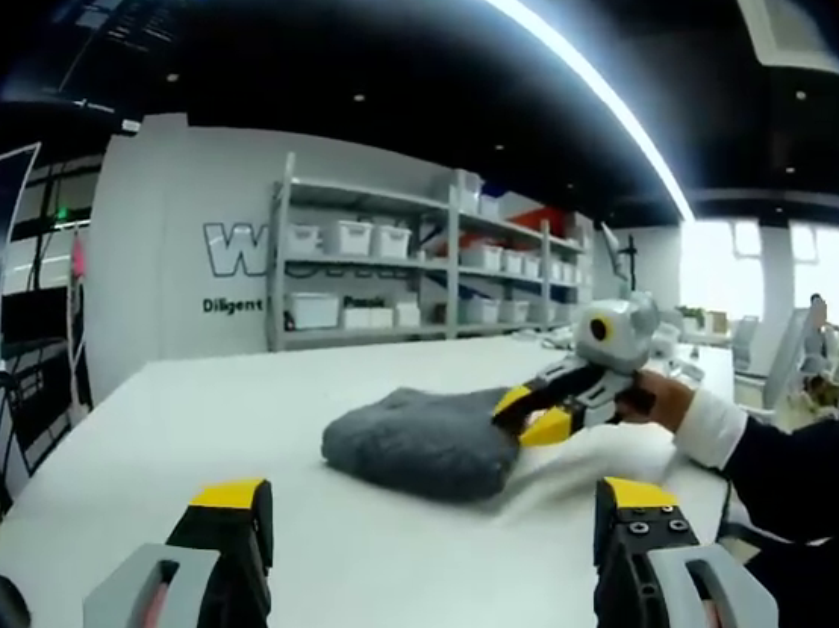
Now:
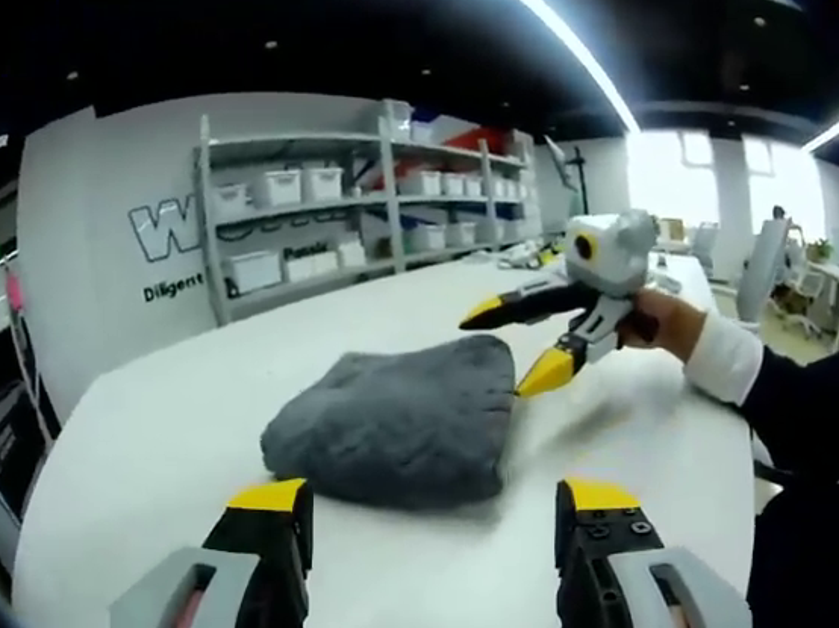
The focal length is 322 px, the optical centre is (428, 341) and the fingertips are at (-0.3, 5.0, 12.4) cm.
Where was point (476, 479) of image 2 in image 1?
[487, 477]
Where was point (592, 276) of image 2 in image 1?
[603, 355]
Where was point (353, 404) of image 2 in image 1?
[403, 419]
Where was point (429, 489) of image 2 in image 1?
[451, 480]
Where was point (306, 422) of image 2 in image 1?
[364, 425]
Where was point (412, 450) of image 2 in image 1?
[444, 449]
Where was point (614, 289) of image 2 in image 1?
[621, 367]
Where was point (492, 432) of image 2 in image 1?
[504, 448]
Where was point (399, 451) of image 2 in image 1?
[434, 449]
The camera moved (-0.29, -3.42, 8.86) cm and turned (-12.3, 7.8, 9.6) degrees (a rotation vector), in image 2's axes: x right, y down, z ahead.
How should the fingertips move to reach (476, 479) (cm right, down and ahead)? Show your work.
Match in image 1: (487, 477)
Lens distortion: small
Without the rotation = (487, 477) rotated by (12.3, -7.8, -9.6) degrees = (455, 393)
Disparity in y = 393 − 479 = -86 px
Pixels from centre = 393 − 341 = 52 px
Depth = (focal length × move down − pixels from centre × move ahead) / disparity = (322 × (-3.42) − 52 × 8.86) / (-86) = (-1101.24 − 460.72) / (-86) = -1561.96 / (-86) = 18.2 cm
Right of the camera ≈ 2.9 cm
Down from the camera ≈ 8.4 cm
Offset = (right, down, depth) − fingertips = (2.9, 8.4, 18.2) − (-0.3, 5.0, 12.4) = (3.2, 3.4, 5.8) cm
Would closing now pinch that exact spot? no
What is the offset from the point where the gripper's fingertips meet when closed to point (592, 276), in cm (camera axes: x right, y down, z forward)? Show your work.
Match in image 1: (603, 355)
Lens distortion: too large to triangulate
Estimated depth ≈ 26.2 cm
Right of the camera ≈ 15.1 cm
Down from the camera ≈ -6.0 cm
Offset = (right, down, depth) − fingertips = (15.1, -6.0, 26.2) − (-0.3, 5.0, 12.4) = (15.4, -11.0, 13.8) cm
Would closing now pinch that exact spot? no
